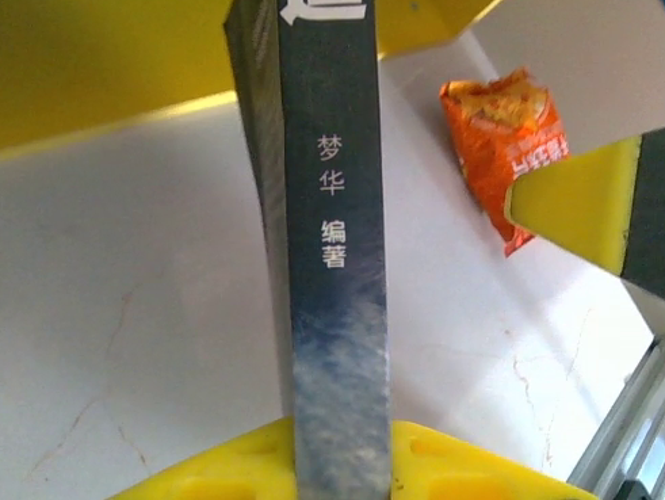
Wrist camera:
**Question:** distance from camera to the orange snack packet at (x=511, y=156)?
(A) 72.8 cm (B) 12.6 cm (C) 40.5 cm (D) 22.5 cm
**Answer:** C

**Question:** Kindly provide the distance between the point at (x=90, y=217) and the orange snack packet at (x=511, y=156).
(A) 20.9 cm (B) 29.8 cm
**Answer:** B

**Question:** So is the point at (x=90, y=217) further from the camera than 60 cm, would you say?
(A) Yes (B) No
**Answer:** B

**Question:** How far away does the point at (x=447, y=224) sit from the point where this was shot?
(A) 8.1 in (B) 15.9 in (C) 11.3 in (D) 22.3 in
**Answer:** B

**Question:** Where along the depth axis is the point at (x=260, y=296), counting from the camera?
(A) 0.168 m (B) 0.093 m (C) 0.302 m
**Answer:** C

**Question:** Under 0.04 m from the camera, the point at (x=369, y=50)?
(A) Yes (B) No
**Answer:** B

